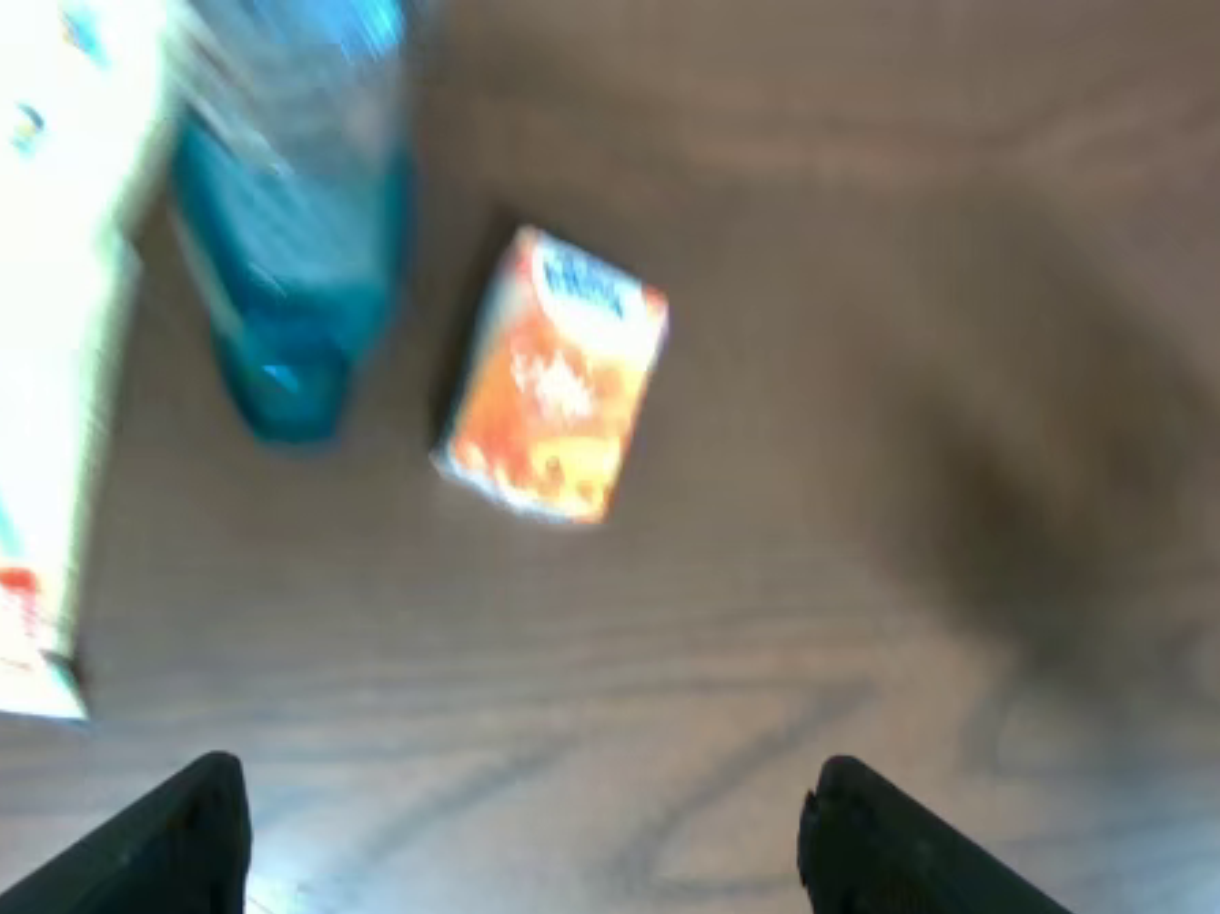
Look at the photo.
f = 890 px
If the bottle @ (293,162) were pushed to the orange-and-white snack packet @ (574,317), would it move closer to the viewer or farther from the viewer?
farther
Estimate the width of the orange-and-white snack packet @ (574,317): is it below 3 cm? (Y/N)
N
Would the bottle @ (293,162) have to shift to the right or to the left to be centred horizontally in the shot?
right
To reach the bottle @ (293,162), which way would the orange-and-white snack packet @ (574,317) need to slide across the image, right or left?
left
